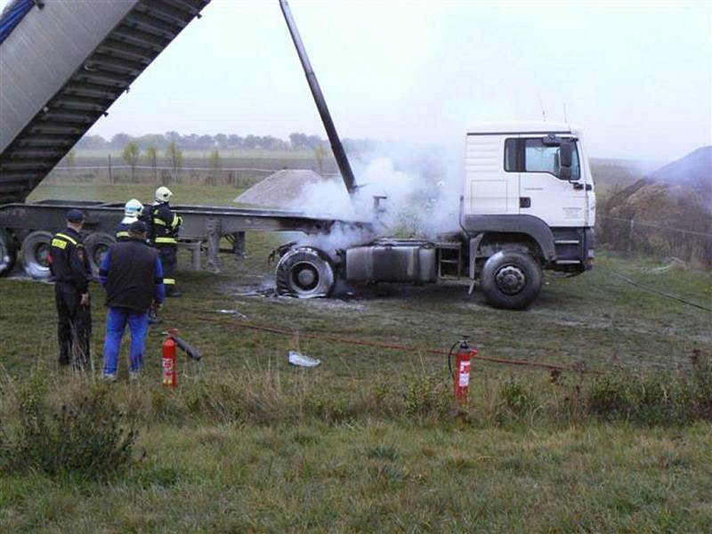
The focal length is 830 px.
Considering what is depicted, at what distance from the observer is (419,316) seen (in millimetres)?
12125

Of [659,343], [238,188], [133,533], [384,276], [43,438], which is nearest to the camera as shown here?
[133,533]

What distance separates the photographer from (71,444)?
4.83 meters

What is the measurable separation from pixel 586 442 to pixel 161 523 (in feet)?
9.64

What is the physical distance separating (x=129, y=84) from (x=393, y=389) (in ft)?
29.1

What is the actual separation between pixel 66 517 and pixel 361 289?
10120 millimetres

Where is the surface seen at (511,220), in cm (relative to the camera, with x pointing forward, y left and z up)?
(1254, -235, 71)

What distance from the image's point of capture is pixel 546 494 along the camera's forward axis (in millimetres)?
4523

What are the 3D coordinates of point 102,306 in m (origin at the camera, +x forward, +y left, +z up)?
(12.11, 3.70, -0.58)

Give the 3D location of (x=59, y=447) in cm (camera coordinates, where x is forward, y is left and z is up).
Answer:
(483, 173, -105)

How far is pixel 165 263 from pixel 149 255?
14.4 ft

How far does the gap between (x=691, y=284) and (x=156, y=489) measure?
43.4 feet

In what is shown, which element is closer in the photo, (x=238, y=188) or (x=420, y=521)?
(x=420, y=521)

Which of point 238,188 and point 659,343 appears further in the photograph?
point 238,188

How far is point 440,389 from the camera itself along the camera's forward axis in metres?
6.59

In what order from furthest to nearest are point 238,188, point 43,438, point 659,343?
1. point 238,188
2. point 659,343
3. point 43,438

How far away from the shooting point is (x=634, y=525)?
13.2 feet

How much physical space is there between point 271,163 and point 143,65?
5892 centimetres

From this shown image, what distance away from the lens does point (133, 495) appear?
4.52m

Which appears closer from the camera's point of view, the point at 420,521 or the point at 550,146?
the point at 420,521

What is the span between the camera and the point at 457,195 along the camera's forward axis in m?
13.1

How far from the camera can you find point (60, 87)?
39.7 ft

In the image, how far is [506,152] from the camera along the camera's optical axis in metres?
12.4
